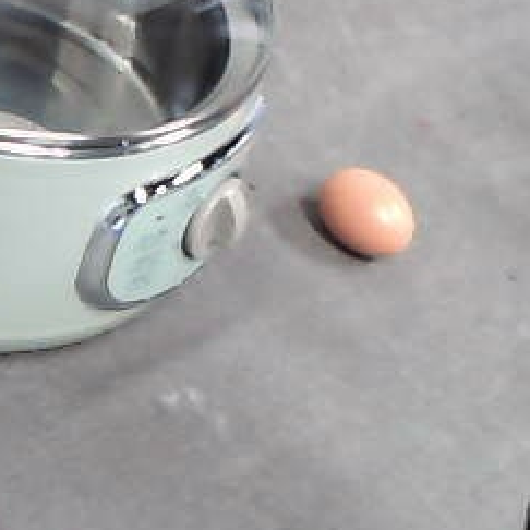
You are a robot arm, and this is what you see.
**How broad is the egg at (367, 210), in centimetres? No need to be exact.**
around 6 centimetres

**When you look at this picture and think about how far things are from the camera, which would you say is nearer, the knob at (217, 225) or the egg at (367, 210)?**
the knob

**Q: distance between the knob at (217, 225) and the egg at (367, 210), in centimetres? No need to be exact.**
around 15 centimetres

